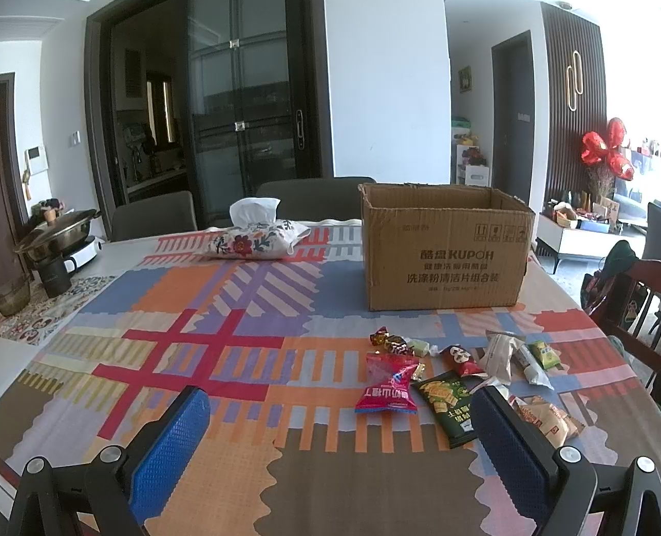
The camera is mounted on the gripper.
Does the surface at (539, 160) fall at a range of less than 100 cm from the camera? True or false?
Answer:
False.
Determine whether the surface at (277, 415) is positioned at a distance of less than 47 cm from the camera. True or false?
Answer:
True.
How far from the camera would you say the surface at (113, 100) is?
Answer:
About 156.8 cm.
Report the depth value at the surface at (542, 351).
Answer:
About 30.7 cm.
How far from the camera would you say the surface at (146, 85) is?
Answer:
About 238.1 cm.
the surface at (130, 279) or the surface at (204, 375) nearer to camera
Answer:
The surface at (204, 375).
